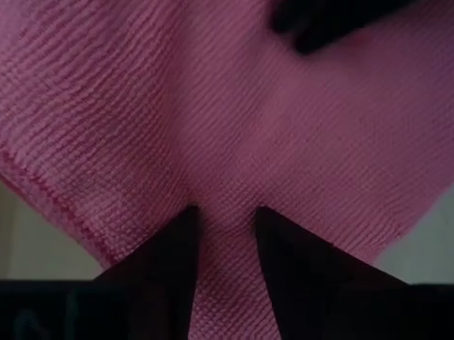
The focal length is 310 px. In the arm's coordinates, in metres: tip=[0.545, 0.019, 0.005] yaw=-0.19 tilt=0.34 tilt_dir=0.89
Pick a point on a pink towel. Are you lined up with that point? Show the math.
Pink towel: pixel (227, 269)
Spot straight below the gripper: (233, 225)
Offset right in the picture ≈ -0.003 m
Offset up in the picture ≈ -0.015 m
Picture right, in the arm's axes = (cos(yaw), sin(yaw)) = (cos(-0.19), sin(-0.19)) = (0.982, -0.189)
Picture up, in the arm's axes = (-sin(yaw), cos(yaw)) = (0.189, 0.982)
Move = offset right × picture right + offset up × picture up = -0.003 × (0.982, -0.189) + (-0.015) × (0.189, 0.982) = (-0.006, -0.014) m
Goal = tip + move = (0.545, 0.019) + (-0.006, -0.014) = (0.539, 0.005) m
Length of the move = √((-0.006)² + (-0.014)²) = 0.015 m
Lined up (within 0.02 m)? 0.015 < 0.02, so yes
